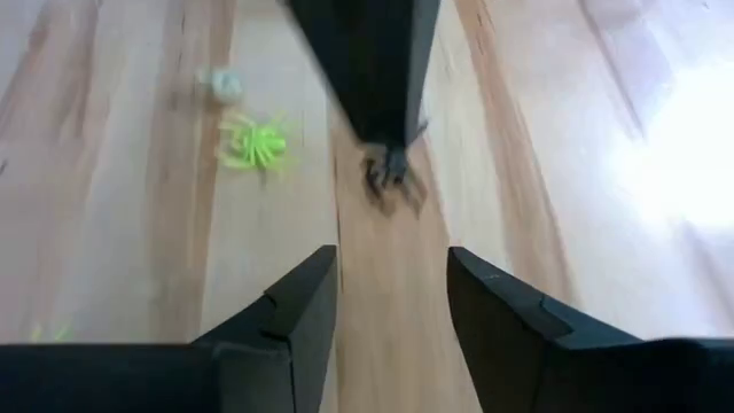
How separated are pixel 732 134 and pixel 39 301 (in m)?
0.290

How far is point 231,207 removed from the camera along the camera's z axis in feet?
0.456

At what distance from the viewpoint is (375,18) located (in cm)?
7.9

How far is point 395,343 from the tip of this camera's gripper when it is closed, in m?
0.030

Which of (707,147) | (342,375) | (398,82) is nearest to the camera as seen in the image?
(398,82)

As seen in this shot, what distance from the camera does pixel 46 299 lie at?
4.72 inches

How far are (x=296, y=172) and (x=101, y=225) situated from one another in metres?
0.072

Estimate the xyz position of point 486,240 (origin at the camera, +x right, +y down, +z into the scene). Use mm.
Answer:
(46, 14, 141)

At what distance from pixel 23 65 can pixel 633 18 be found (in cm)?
30.6

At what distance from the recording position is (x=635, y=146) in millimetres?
166

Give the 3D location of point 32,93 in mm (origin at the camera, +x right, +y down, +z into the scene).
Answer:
(-139, -46, 155)

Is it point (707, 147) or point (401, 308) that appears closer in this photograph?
point (401, 308)

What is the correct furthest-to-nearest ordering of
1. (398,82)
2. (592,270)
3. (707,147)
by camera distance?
(707,147) > (592,270) > (398,82)

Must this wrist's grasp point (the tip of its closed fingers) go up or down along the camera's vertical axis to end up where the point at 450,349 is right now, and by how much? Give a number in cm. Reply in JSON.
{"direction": "down", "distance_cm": 3.0}

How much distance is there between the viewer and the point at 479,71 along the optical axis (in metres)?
0.180

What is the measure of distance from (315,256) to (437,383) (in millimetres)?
60

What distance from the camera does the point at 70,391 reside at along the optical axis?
0.034 m

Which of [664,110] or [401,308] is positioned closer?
[401,308]

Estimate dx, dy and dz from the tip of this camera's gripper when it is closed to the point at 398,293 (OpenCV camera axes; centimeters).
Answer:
(0.1, 1.3, 2.0)

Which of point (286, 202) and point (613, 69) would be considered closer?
point (286, 202)

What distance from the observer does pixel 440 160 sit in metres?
0.155

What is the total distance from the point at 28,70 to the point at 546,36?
246 millimetres

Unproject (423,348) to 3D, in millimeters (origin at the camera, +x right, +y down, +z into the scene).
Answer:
(19, 47, 122)

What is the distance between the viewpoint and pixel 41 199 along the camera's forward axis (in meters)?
0.135

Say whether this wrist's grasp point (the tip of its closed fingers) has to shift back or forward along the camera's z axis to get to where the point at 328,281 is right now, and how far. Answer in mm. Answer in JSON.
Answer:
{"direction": "back", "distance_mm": 24}

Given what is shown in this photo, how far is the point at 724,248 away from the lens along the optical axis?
0.147 meters

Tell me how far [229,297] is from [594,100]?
0.183 m
